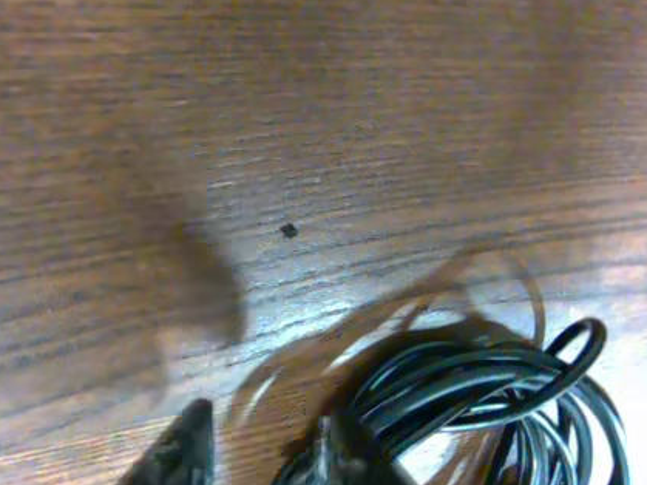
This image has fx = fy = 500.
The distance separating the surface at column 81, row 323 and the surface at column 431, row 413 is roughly 8cm.
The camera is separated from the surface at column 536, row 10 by 11cm.
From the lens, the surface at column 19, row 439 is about 9cm away.
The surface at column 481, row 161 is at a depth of 12cm.
